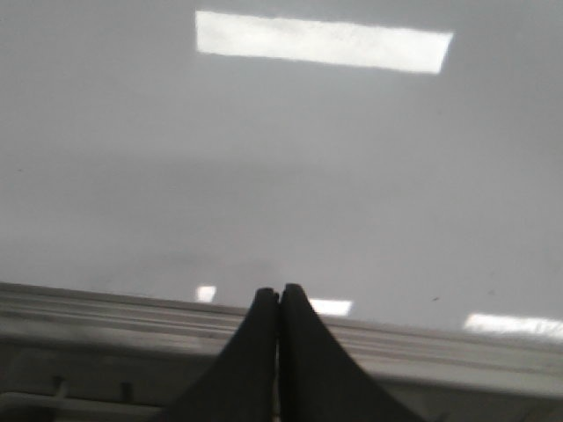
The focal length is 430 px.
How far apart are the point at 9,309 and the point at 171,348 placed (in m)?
0.063

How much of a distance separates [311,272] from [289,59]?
0.090m

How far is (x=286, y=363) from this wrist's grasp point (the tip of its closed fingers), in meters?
0.025

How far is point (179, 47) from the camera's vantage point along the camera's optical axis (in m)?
0.180

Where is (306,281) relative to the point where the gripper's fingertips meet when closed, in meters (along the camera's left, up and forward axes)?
(-0.008, -0.002, 0.063)

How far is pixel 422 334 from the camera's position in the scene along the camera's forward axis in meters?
0.175

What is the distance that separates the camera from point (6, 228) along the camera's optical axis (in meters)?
0.172

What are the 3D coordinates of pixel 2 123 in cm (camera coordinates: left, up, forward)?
(11.4, 3.2, 17.5)

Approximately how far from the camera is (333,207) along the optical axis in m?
0.183

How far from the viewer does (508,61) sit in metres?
0.188

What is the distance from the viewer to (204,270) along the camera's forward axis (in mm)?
177

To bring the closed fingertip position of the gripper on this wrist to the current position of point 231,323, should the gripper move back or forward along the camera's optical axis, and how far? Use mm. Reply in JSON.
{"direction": "forward", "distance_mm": 56}

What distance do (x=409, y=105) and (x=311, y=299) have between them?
0.093 metres

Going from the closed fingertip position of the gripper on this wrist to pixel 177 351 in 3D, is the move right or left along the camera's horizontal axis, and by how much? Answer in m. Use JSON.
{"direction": "left", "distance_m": 0.043}

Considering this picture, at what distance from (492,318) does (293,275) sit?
0.283 feet

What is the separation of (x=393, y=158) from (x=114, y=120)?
0.118m

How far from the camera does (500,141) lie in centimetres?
18.7

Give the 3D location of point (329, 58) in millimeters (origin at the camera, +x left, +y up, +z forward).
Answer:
(-19, 61, 184)

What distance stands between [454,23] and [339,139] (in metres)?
0.071

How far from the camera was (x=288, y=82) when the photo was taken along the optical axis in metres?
0.182

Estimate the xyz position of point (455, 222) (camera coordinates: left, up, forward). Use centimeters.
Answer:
(-7.3, -0.9, 18.5)

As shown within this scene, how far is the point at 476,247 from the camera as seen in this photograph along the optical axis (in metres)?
0.186
